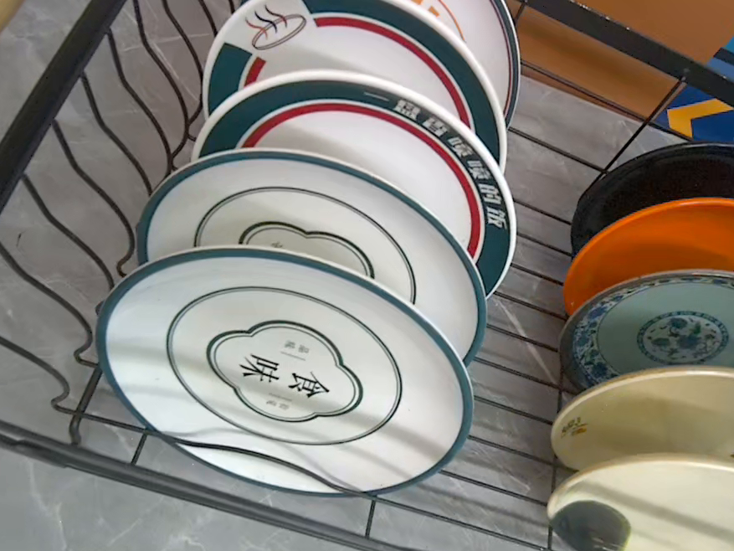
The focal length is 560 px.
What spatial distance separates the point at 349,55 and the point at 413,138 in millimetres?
68

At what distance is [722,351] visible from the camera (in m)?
0.35

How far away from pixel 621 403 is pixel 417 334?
0.16 meters

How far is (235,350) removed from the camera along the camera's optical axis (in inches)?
10.83

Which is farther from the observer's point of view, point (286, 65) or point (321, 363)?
point (286, 65)

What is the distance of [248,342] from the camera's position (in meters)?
0.27

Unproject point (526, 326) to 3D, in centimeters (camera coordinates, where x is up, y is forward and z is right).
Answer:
(-3.8, 42.7, 12.5)

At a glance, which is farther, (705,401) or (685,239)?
(685,239)

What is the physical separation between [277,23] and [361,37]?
4.4 centimetres

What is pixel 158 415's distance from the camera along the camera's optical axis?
0.30 meters

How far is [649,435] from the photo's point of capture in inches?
13.66

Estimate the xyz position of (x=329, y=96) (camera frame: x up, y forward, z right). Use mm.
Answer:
(77, 273, -16)

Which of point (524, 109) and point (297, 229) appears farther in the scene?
point (524, 109)

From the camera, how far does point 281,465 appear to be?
0.33 meters

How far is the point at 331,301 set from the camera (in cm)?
24.3

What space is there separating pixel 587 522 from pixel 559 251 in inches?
7.80

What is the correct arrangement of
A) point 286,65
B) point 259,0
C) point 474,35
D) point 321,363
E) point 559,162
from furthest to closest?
point 559,162
point 474,35
point 286,65
point 259,0
point 321,363

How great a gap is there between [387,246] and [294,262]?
0.205ft

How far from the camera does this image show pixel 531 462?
0.38m

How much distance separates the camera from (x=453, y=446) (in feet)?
0.93

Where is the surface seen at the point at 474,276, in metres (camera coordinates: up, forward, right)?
(-0.001, 0.256, 0.050)

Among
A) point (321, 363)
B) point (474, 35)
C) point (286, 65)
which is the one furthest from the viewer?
point (474, 35)

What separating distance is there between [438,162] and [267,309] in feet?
0.36
